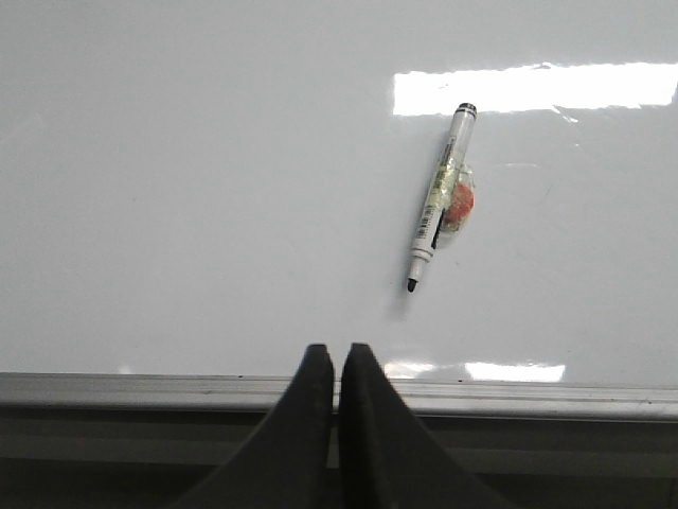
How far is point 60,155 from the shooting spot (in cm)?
38.1

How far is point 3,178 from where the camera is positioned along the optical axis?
14.79 inches

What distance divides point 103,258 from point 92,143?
0.294 feet

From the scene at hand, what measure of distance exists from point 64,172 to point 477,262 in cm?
29.6

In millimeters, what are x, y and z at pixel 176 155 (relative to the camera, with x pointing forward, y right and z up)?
(379, -118, 56)

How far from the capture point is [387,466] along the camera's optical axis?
0.229 feet

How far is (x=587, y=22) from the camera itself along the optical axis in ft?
1.342

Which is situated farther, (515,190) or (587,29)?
(587,29)

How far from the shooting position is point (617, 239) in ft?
1.152

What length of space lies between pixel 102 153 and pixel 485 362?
302 millimetres

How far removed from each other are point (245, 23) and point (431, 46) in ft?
0.484

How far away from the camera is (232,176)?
1.222 feet

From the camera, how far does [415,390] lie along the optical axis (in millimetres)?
321

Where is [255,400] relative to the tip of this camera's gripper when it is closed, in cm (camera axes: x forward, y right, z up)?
(20.2, -5.1, -6.8)

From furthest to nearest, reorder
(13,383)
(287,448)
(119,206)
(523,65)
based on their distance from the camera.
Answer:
(523,65), (119,206), (13,383), (287,448)

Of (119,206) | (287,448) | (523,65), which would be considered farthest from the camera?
(523,65)

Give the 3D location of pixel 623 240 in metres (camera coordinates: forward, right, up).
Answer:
(0.351, 0.189, -0.005)

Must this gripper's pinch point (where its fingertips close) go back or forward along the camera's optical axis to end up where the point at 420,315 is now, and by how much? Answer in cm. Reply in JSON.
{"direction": "forward", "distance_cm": 22.1}

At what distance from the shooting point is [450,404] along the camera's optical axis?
31.6cm

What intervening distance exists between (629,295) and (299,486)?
33.4cm

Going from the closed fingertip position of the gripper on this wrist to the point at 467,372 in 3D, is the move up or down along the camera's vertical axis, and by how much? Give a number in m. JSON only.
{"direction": "down", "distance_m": 0.054}

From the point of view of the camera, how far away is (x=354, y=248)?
1.157 feet

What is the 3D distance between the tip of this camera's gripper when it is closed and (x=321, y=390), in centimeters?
2.7

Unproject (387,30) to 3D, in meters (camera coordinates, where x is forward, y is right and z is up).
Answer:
(0.411, 0.037, 0.159)

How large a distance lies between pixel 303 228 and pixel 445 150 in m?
0.111

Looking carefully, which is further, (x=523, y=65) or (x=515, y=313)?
(x=523, y=65)
